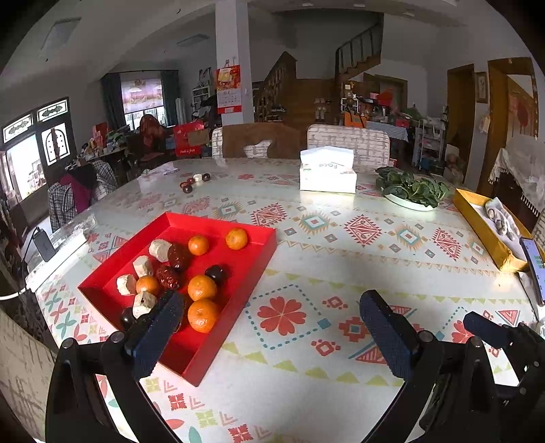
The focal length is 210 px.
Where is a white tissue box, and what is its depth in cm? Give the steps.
Pixel: (326, 177)
Edge pixels: (327, 191), (329, 162)
Apparent span = sqrt((329 - 327)^2 + (191 - 162)^2) = 29 px
True span: about 7.0 cm
Depth = focal length * true span / apparent span = 210 * 7.0 / 29 = 50.7 cm
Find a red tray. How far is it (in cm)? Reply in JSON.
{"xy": [184, 346], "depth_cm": 18.4}
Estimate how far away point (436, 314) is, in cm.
18.8
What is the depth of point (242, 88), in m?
2.211
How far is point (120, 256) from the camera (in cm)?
28.0
